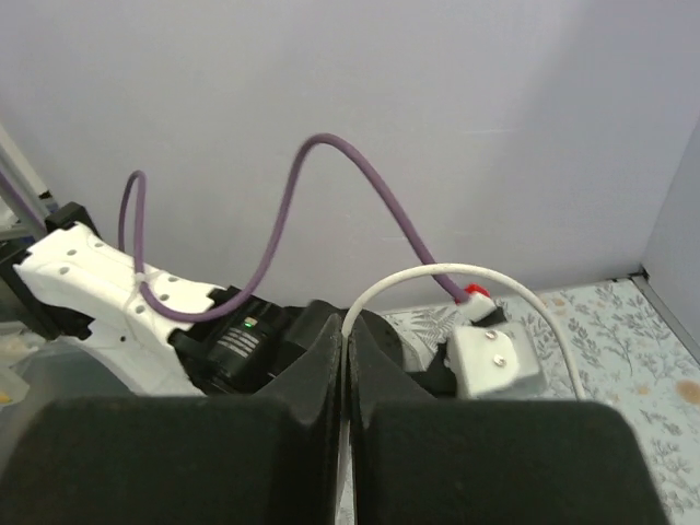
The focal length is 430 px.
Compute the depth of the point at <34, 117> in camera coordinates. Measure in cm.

About 60 cm.

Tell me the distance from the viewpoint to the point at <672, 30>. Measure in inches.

The point at <672, 30> sits about 22 in away.

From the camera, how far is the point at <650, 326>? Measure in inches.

The camera is 29 in from the point at <650, 326>.

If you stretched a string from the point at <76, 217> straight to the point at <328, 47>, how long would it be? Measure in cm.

I'd say 37 cm.

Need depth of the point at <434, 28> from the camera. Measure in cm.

55 cm or so.

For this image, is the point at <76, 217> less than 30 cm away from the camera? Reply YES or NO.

NO

